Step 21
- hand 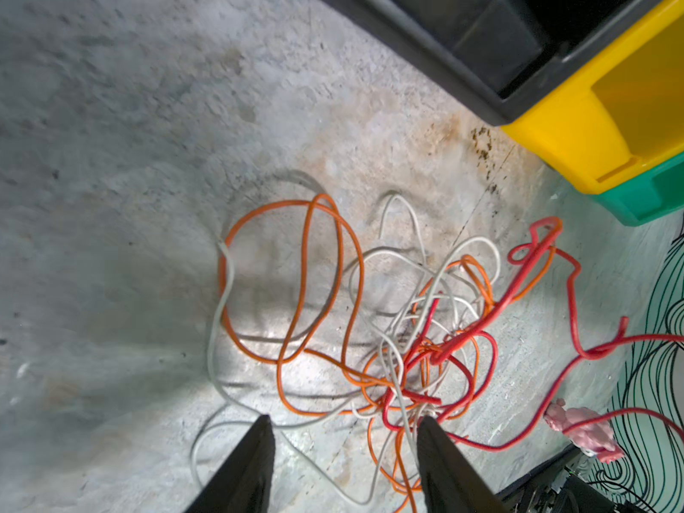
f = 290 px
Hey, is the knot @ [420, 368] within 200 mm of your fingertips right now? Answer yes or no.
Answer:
yes
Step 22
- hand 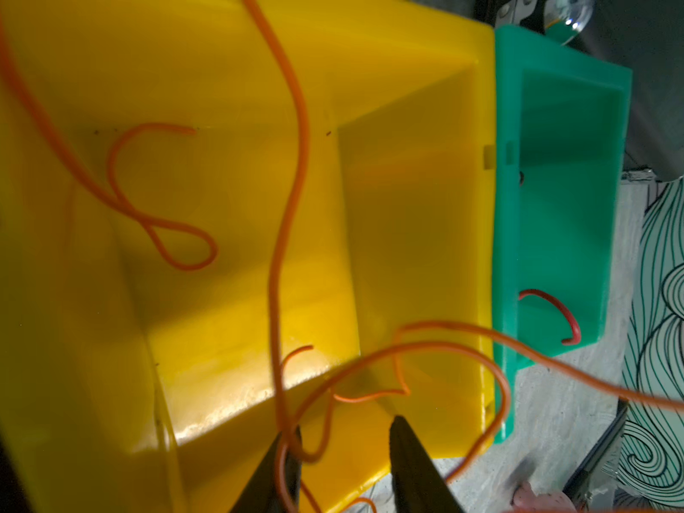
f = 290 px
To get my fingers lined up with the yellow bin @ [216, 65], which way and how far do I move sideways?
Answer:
29 mm left, approximately.
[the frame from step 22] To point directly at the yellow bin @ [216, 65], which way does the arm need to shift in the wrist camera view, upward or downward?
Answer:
Up, in the image.
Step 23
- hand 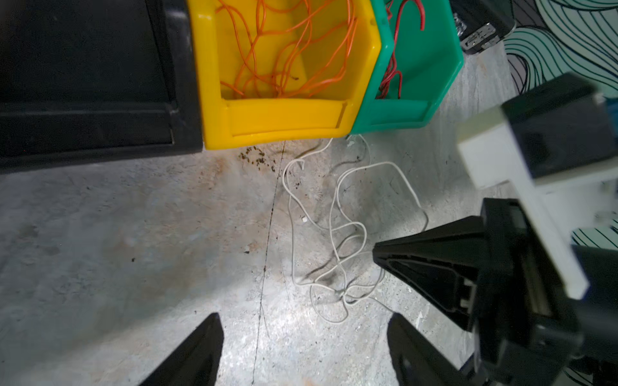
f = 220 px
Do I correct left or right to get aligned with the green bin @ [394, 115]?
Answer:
Right, judging by the image.
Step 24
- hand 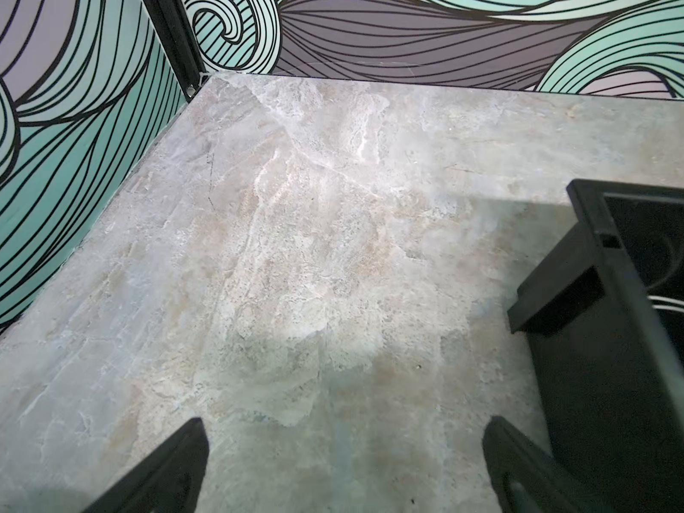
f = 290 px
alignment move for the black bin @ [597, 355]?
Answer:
Correction is 102 mm right and 6 mm up.
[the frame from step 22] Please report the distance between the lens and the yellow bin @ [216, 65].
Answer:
Roughly 67 mm from the viewpoint.
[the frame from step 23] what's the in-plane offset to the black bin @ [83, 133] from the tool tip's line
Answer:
Go 101 mm left and 68 mm up.
